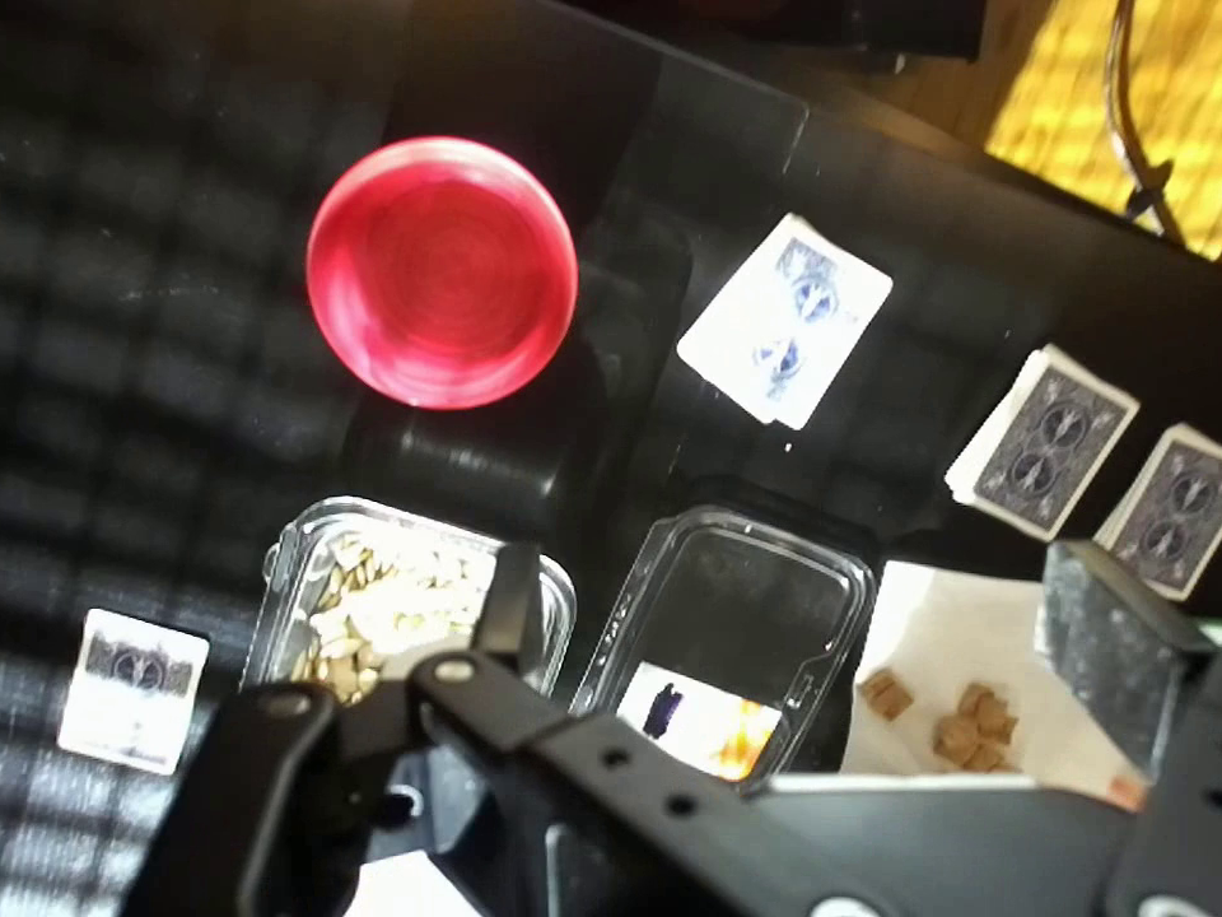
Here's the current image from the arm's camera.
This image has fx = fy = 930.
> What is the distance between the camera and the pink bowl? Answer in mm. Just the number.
471
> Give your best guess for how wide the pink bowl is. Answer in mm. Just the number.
125
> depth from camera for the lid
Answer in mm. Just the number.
527
